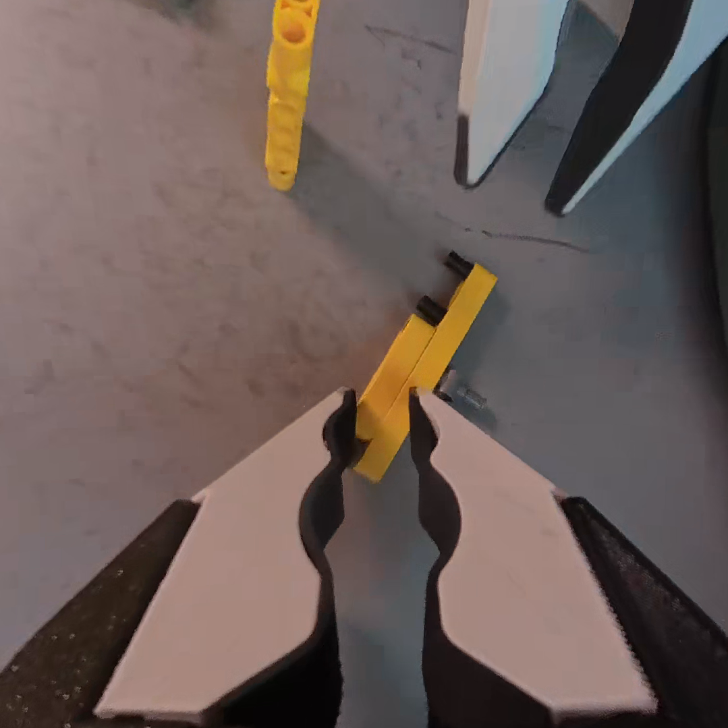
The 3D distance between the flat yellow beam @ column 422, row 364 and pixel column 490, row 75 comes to 68 mm.
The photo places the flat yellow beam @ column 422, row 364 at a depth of 155 mm.
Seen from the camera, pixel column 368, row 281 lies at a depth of 167 mm.
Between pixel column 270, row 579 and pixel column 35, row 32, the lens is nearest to pixel column 270, row 579.
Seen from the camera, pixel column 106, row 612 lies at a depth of 72 mm.
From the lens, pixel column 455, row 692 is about 67 mm away.
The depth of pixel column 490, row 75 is 127 mm.
